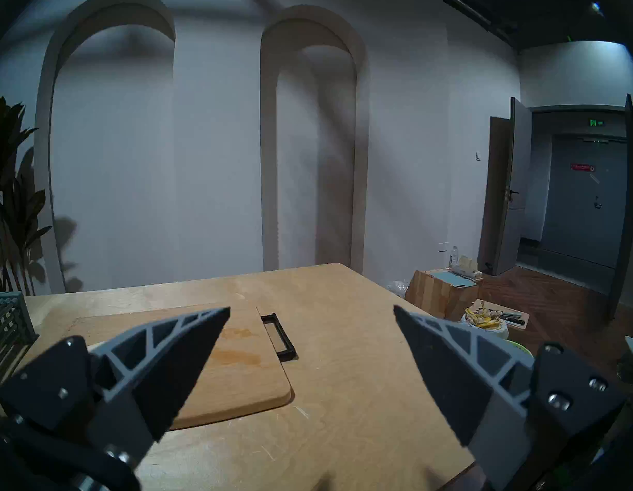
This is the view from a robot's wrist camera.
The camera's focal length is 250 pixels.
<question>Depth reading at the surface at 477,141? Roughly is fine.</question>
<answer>9 feet</answer>
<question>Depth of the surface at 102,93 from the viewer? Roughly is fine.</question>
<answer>4 feet</answer>
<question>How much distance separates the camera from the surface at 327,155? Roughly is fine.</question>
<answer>6 feet</answer>
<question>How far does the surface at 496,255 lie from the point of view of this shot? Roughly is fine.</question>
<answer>9 feet</answer>
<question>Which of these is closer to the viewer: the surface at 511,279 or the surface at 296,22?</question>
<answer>the surface at 296,22</answer>
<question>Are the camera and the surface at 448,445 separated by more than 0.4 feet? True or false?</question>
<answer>true</answer>
